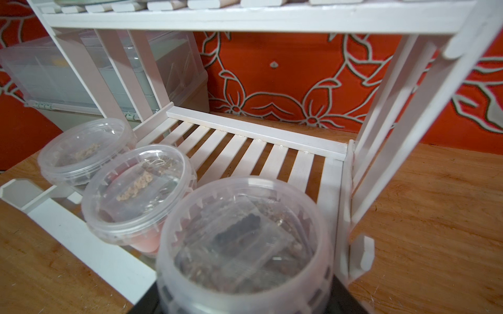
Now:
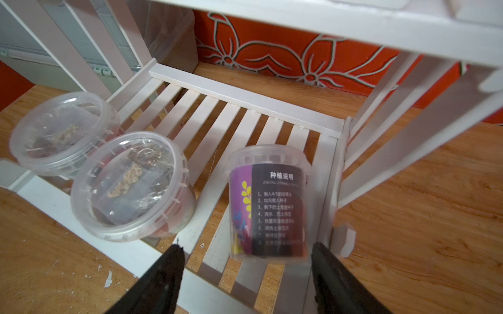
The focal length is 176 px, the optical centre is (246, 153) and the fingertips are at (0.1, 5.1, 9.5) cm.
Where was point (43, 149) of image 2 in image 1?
[66, 163]
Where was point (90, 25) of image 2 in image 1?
[126, 75]
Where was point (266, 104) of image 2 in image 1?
[271, 134]
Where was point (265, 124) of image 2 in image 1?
[271, 151]
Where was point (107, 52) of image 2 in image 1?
[135, 97]
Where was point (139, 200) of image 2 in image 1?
[146, 203]
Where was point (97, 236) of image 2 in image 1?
[100, 235]
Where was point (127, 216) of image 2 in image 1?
[132, 215]
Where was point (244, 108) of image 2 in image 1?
[250, 138]
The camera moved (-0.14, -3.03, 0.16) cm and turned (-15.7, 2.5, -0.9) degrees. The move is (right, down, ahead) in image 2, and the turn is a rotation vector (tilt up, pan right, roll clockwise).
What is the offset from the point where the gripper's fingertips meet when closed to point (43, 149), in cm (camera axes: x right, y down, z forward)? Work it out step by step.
Same point in image 1: (66, 163)
Lens distortion: small
Without the rotation = (66, 163) rotated by (15.7, -2.5, 0.9) degrees = (45, 110)
Parallax in y = 110 − 149 = -39 px
Pixels from centre = 110 − 153 = -43 px
Depth = (focal length × move down − pixels from centre × move ahead) ÷ parallax = (176 × (-3.03) − (-43) × 0.16) ÷ (-39) = (-533.28 − (-6.88)) ÷ (-39) = -526.4 ÷ (-39) = 13.5 cm
Right of the camera = (x − centre x) × depth ÷ focal length = (43 − 246) × 13.5 ÷ 176 = -15.6 cm
Down from the camera = (y − centre y) × depth ÷ focal length = (149 − 153) × 13.5 ÷ 176 = -0.3 cm
Offset = (right, down, depth) − fingertips = (-15.6, -0.3, 13.5) − (0.1, 5.1, 9.5) = (-15.7, -5.4, 4.0) cm
Between the fingers? no
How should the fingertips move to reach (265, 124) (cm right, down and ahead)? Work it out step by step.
Same point in image 1: (271, 151)
Lens distortion: small, but non-square pixels can throw off triangulation
Depth by eye ≈ 22.0 cm
Right of the camera ≈ 2.5 cm
Down from the camera ≈ -3.3 cm
Offset = (right, down, depth) − fingertips = (2.5, -3.3, 22.0) − (0.1, 5.1, 9.5) = (2.4, -8.4, 12.5) cm
Between the fingers? no
